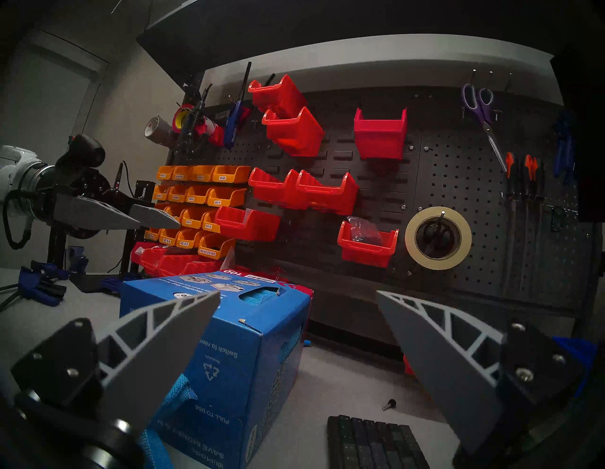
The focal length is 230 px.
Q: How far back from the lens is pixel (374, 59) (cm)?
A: 72.2
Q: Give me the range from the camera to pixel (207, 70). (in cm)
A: 105.9
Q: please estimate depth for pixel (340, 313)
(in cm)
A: 54.6
